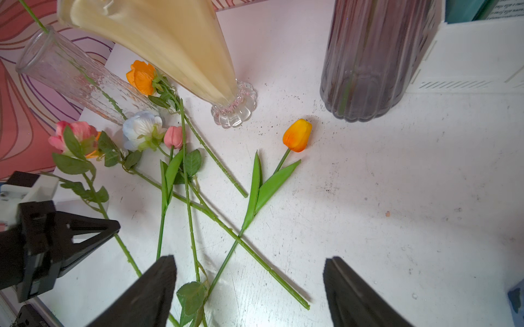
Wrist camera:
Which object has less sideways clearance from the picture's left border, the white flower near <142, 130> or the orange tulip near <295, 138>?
The white flower
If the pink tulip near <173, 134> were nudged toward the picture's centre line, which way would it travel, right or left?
Right
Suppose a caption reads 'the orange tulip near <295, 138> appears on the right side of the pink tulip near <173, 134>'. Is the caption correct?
Yes
